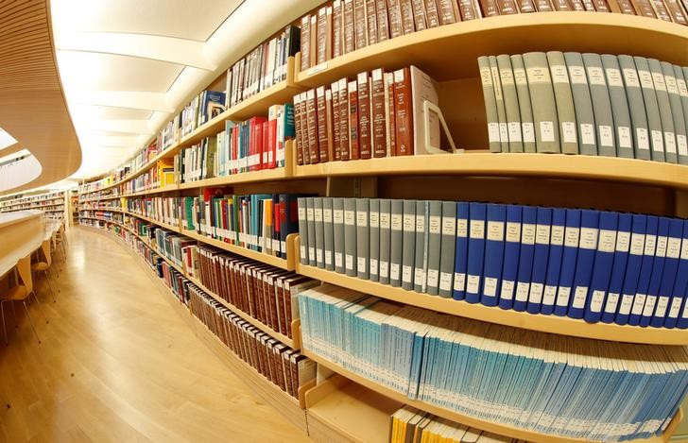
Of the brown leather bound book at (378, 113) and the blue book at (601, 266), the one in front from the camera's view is the blue book.
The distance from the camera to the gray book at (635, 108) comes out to 29.7 inches.
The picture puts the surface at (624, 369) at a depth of 30.1 inches.
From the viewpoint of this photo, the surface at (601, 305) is 29.9 inches away.
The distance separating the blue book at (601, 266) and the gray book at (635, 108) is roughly 15.7 inches.
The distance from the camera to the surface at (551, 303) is 31.0 inches.
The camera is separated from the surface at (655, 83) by 30.0 inches.
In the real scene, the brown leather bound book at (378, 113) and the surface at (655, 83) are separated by 27.2 inches, point to point.
